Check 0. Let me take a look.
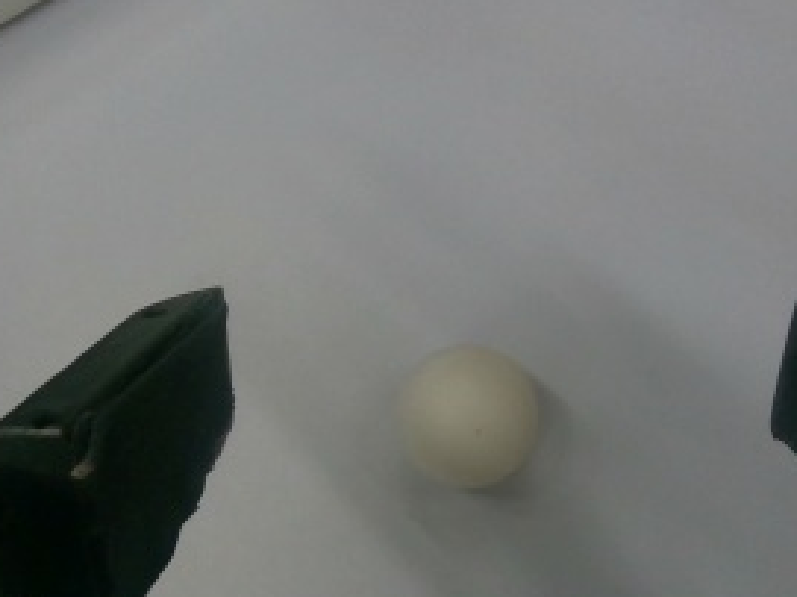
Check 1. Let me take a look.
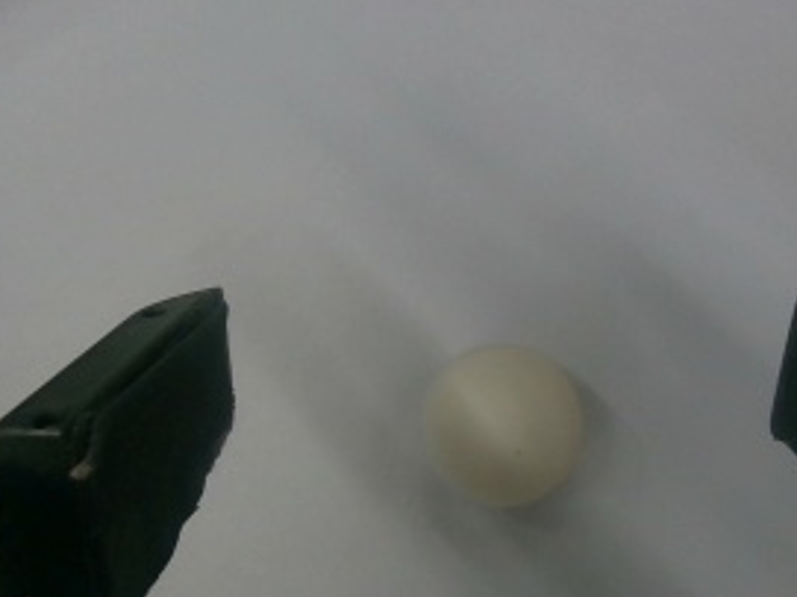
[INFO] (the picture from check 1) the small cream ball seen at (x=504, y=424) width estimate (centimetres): 4
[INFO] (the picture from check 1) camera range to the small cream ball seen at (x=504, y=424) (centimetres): 15
